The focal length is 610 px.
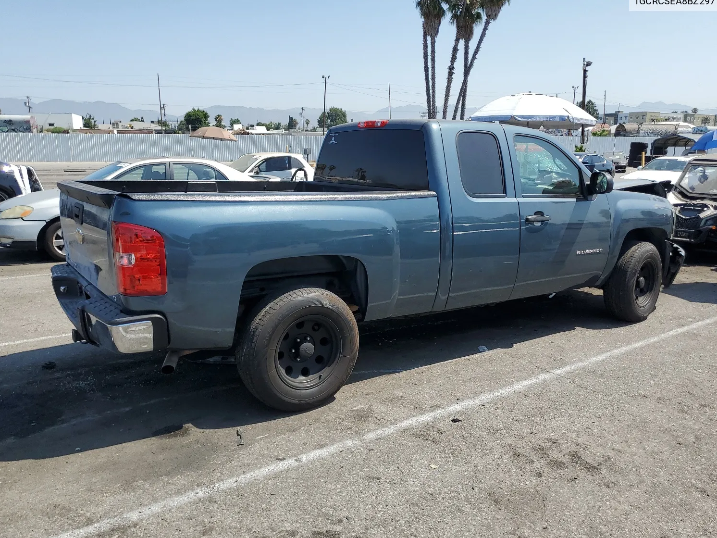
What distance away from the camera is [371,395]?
4600 mm

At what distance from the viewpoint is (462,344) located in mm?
5824

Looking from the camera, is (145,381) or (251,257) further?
(145,381)

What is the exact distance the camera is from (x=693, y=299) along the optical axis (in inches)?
309

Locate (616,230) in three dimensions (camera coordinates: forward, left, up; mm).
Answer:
(6128, -2595, 386)

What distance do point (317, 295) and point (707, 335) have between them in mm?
4441

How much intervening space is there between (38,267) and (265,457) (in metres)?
6.91

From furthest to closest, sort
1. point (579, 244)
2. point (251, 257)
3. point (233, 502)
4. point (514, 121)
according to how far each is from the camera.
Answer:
1. point (514, 121)
2. point (579, 244)
3. point (251, 257)
4. point (233, 502)

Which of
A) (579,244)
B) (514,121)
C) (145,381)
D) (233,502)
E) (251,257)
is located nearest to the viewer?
(233,502)

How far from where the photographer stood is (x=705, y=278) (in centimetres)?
922

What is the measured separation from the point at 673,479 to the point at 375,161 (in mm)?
3274

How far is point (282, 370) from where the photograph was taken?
4.12 m

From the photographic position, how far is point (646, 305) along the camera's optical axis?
666 centimetres

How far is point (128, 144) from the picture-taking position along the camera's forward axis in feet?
129

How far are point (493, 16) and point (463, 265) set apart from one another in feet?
97.4

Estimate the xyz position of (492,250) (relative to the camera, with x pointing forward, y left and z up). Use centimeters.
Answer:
(507, -112, 15)

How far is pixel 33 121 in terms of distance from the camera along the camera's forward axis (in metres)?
56.2

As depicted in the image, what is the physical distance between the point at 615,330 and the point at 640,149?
27.4 metres

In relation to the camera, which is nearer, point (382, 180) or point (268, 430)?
point (268, 430)

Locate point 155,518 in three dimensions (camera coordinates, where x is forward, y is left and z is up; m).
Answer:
(3.03, 1.01, -1.25)

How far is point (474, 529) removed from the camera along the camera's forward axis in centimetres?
299

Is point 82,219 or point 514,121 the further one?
point 514,121

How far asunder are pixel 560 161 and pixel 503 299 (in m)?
1.47
